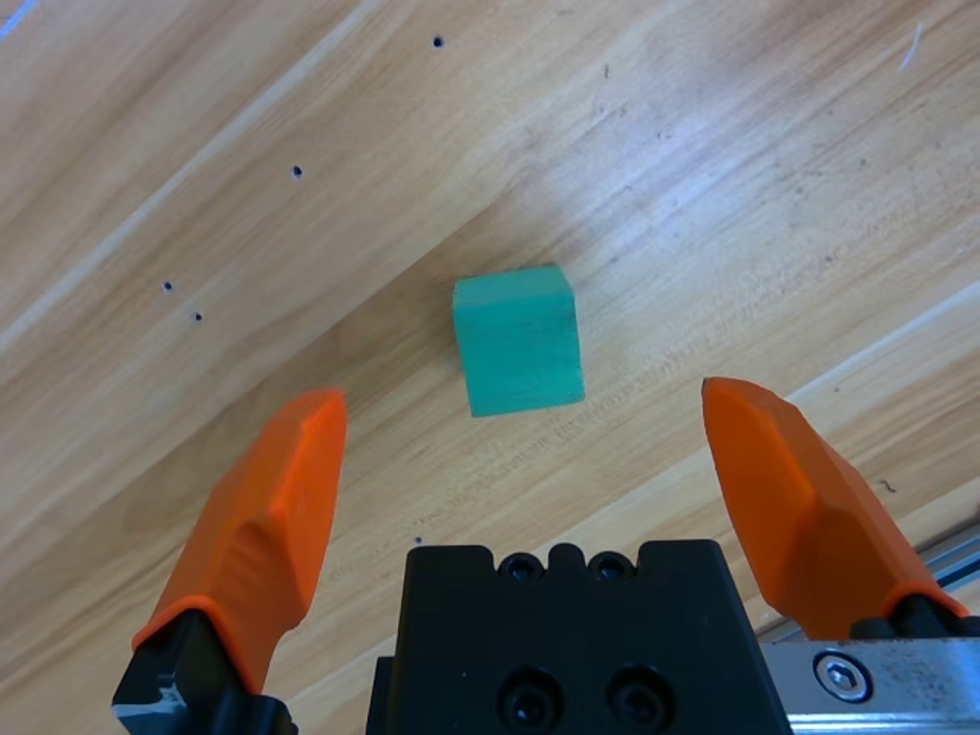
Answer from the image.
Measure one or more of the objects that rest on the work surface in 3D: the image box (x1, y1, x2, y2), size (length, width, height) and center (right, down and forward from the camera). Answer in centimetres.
1. green cube: [453, 266, 585, 416], [4.2, 4.0, 4.1], [1.0, -1.3, 22.2] cm

